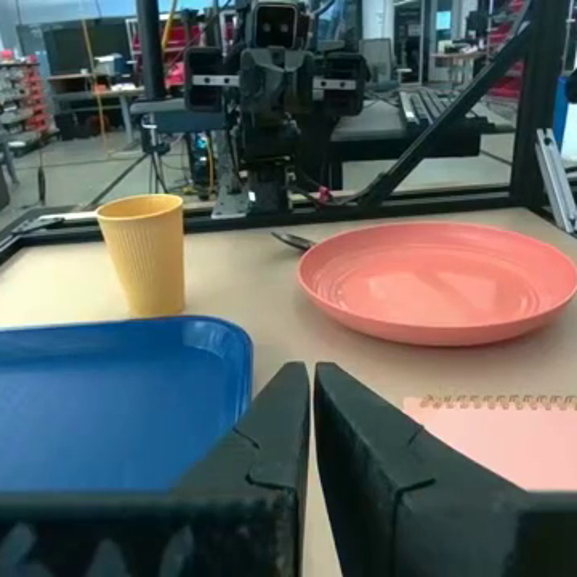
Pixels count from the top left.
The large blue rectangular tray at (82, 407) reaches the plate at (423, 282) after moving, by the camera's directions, 0.280 metres right, 0.093 metres up and 0.108 metres forward.
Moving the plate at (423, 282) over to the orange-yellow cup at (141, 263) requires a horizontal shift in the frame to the left.
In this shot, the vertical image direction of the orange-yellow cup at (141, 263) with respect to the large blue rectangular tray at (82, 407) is up.
